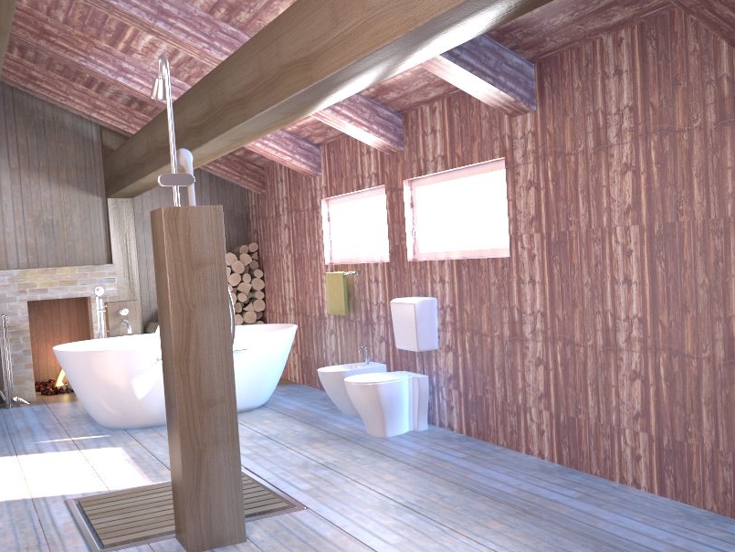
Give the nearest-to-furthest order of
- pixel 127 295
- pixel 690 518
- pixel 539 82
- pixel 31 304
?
1. pixel 690 518
2. pixel 539 82
3. pixel 127 295
4. pixel 31 304

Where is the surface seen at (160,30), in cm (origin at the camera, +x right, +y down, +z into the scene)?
(-129, -152, 513)

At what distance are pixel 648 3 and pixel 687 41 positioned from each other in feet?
0.81

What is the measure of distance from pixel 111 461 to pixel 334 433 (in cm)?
148

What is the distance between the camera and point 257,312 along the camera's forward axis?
29.3 feet

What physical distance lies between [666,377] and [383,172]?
3.01 metres

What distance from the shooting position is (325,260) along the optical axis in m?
7.27

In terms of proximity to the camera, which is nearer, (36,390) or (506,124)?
(506,124)

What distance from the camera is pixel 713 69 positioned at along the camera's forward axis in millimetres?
3371

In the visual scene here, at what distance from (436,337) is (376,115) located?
5.29 ft

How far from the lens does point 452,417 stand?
5.45 metres

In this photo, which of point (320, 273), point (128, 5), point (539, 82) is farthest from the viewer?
point (320, 273)

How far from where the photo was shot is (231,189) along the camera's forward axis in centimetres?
918

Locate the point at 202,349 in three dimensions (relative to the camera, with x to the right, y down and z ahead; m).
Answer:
(-0.71, 0.31, 3.47)

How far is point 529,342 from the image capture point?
4.62 metres

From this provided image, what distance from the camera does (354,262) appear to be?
6881 millimetres

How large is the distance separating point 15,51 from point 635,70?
5821mm

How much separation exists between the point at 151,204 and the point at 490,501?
236 inches

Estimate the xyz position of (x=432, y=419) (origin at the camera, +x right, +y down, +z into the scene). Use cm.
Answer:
(46, 102, 570)

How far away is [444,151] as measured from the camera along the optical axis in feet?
17.5

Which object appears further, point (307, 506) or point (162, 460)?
point (162, 460)

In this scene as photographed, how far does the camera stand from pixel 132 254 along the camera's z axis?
8.60m

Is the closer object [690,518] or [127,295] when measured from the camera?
[690,518]
